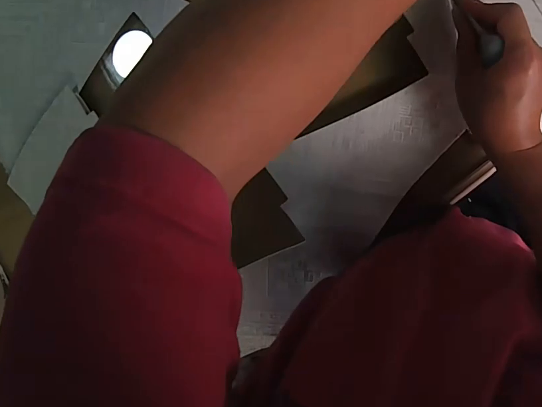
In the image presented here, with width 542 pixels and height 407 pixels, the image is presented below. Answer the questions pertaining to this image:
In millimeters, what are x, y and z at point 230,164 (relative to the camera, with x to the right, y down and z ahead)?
(-15, -14, 151)

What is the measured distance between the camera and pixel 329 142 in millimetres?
371

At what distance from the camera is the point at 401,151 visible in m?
0.36

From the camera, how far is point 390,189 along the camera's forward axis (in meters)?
0.37

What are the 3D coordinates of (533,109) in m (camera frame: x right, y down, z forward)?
(0.201, -0.072, 0.262)

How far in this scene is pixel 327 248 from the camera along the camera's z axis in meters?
0.38

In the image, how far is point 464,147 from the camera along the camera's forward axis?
403 millimetres

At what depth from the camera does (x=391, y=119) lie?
356 millimetres

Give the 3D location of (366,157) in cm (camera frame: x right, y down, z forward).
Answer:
(8.7, -4.3, 36.6)

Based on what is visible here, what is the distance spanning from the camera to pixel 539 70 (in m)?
0.24

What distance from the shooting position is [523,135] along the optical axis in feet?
0.89

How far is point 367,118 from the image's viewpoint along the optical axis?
0.36 m
